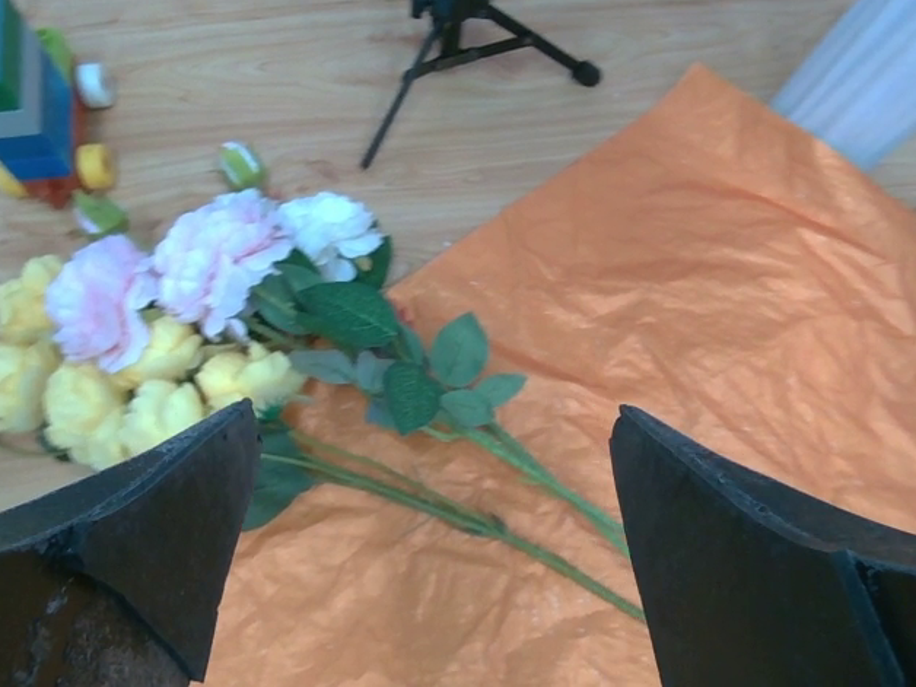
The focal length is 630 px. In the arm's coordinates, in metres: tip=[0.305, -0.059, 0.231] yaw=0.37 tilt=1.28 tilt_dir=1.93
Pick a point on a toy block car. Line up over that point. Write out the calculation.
Toy block car: pixel (2, 70)
Going straight down, the gripper lands at: (411, 520)
Gap right in the image ≈ -0.212 m
Gap up in the image ≈ 0.199 m
Image right, in the arm's axes = (cos(yaw), sin(yaw)) = (cos(0.37), sin(0.37)) = (0.932, 0.362)
Image up, in the arm's axes = (-sin(yaw), cos(yaw)) = (-0.362, 0.932)
Move = gap right * image right + gap up * image up = -0.212 * (0.932, 0.362) + 0.199 * (-0.362, 0.932) = (-0.270, 0.109) m
Goal = tip + move = (0.305, -0.059) + (-0.270, 0.109) = (0.035, 0.050) m
Length of the move = sqrt((-0.270)^2 + 0.109^2) = 0.291 m
Lined up before the move (within 0.02 m)? 0.291 >= 0.02, so no
